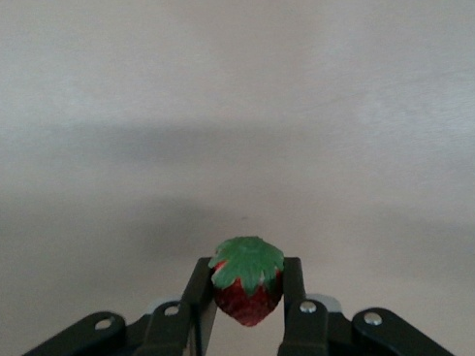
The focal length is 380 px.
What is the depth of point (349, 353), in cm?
10.5
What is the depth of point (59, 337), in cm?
10.3
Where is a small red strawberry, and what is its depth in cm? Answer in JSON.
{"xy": [246, 264], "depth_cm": 13.9}
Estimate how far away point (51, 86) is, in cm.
29.1
